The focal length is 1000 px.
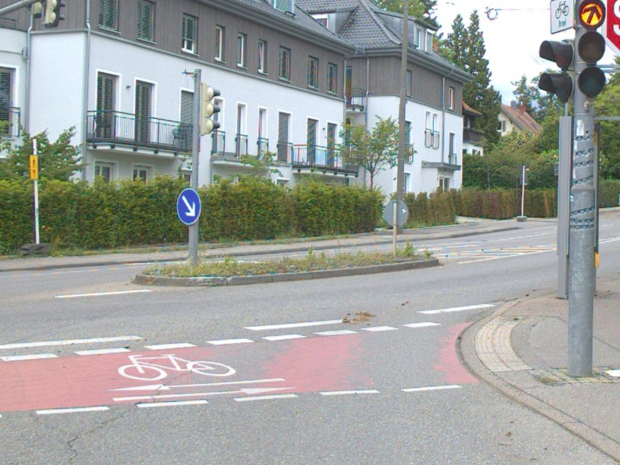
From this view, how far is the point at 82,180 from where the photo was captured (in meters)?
36.0

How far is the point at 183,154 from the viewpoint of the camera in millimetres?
39477

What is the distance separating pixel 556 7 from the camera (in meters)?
8.88

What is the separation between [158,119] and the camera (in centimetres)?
3966

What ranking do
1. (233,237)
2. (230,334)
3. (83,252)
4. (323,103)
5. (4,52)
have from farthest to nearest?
(323,103)
(4,52)
(233,237)
(83,252)
(230,334)

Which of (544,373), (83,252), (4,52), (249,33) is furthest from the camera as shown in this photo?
(249,33)

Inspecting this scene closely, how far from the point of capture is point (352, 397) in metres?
7.83

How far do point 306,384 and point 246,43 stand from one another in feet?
126

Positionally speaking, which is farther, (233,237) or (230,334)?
(233,237)

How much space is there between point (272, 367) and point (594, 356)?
2.88 m

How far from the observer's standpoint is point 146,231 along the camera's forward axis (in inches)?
1209

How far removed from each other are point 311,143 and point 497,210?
1229 cm

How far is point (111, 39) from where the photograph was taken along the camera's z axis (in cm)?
3695

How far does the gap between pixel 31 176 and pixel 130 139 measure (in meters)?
5.84

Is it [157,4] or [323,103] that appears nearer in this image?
[157,4]

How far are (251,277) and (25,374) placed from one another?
28.2 ft

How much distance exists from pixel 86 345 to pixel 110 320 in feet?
6.95

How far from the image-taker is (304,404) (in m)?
7.54

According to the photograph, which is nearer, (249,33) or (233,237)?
(233,237)

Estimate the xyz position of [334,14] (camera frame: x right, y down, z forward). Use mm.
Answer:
(1501, -12840, 61595)

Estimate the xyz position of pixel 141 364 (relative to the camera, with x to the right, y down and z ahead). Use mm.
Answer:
(-1508, 1132, 9283)

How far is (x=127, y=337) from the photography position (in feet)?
36.3

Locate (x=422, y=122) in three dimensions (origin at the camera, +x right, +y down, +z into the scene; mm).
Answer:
(7021, -6553, 62182)
